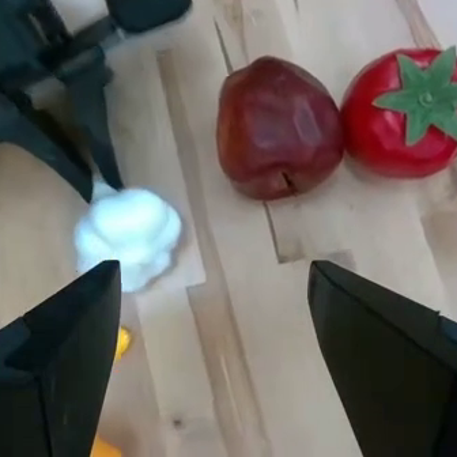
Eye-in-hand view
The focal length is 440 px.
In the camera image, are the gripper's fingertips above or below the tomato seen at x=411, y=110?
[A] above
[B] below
B
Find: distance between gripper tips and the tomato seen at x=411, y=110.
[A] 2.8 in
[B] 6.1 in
B
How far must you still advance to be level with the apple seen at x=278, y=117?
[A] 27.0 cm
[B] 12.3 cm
B
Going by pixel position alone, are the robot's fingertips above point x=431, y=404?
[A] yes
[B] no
A
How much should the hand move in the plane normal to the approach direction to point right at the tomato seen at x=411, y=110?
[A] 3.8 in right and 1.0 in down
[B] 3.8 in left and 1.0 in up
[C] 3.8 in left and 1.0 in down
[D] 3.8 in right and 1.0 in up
D
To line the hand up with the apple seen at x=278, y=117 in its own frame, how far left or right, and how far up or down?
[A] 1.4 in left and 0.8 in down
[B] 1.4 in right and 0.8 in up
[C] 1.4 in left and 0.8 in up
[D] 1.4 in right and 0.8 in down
B
